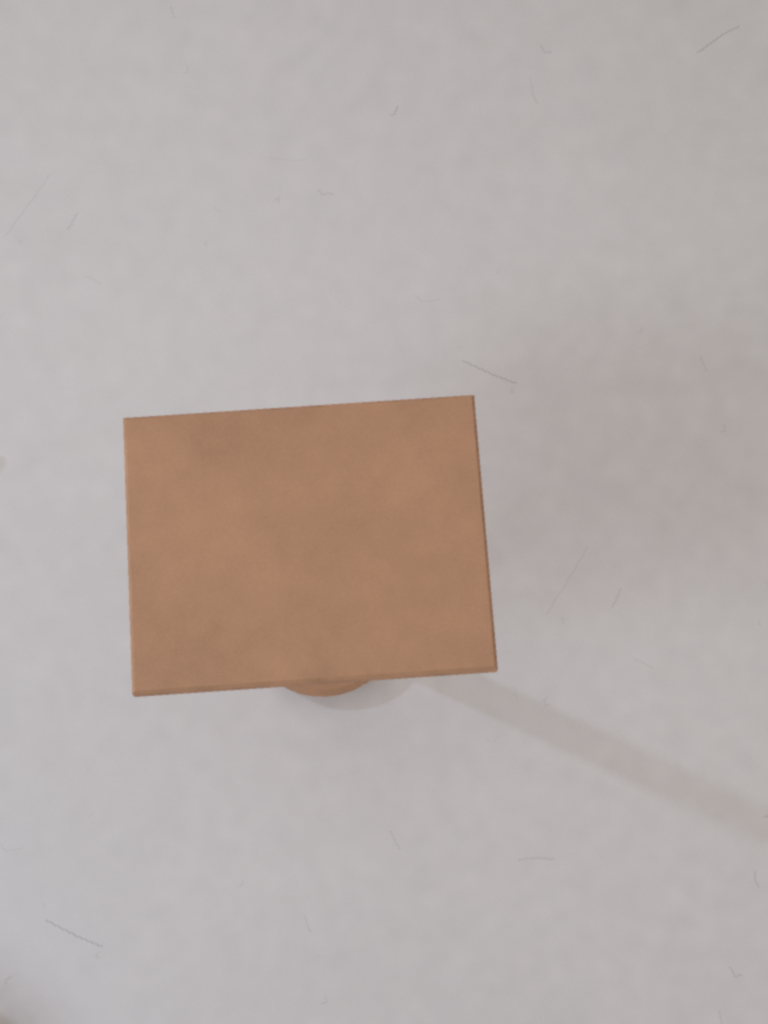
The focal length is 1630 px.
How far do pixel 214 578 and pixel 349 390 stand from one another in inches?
7.38

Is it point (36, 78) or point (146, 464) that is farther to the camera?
point (36, 78)

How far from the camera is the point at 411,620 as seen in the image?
0.508 meters

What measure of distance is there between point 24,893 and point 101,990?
1.89 inches

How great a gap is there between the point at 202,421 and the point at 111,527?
156 millimetres

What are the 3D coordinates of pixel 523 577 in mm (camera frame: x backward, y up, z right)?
(-661, -27, 57)

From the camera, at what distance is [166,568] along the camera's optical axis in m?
0.511

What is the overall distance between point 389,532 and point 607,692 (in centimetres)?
17.4

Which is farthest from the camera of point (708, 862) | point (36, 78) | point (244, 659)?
point (36, 78)

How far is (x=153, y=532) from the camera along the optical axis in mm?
514

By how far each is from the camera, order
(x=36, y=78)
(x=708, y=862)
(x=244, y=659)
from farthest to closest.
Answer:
(x=36, y=78), (x=708, y=862), (x=244, y=659)

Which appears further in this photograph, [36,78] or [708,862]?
[36,78]

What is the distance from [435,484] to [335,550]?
3.8cm

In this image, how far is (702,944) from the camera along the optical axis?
24.70 inches

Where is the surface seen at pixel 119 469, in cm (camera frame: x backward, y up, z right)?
(-67.1, 1.8, -10.9)

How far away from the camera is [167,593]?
509 mm

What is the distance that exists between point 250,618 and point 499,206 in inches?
10.58

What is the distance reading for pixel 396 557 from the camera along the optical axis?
1.681 feet

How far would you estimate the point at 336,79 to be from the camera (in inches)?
28.08

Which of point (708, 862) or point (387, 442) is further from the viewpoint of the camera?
point (708, 862)

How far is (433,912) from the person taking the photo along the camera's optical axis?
63.0cm

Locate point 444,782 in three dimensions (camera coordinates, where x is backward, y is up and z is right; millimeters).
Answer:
(-642, -107, 24)

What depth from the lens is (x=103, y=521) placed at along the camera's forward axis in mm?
666
